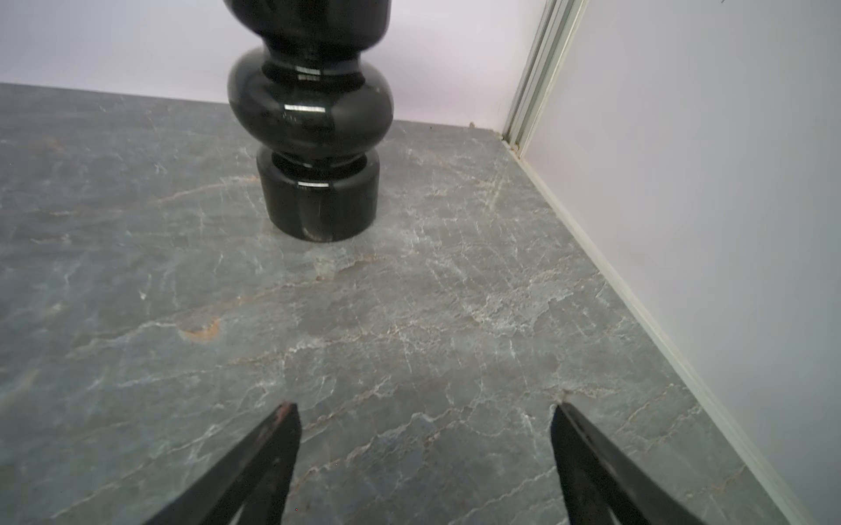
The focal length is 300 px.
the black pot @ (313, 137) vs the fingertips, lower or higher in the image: higher
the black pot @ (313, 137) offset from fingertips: left 6.7 cm, up 6.8 cm, forward 12.3 cm
